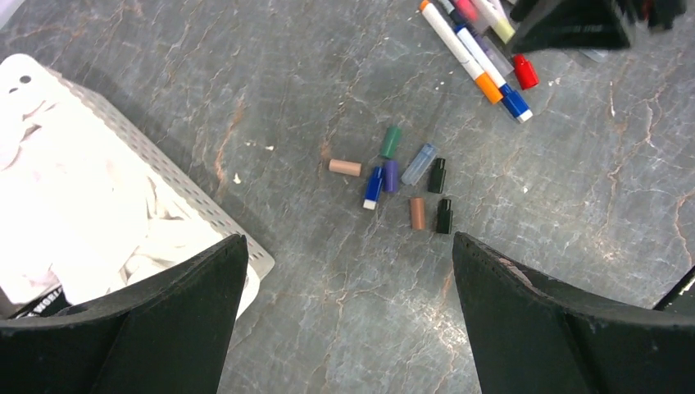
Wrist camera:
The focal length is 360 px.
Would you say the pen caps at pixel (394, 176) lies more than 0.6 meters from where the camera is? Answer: no
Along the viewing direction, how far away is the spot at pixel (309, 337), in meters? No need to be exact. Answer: 0.36 meters
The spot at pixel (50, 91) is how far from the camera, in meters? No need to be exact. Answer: 0.30 meters
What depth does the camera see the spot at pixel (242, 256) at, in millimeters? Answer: 141 millimeters
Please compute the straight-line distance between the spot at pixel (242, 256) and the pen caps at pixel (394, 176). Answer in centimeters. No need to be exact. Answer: 23 centimeters
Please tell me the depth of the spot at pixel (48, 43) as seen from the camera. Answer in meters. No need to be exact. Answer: 0.39 meters
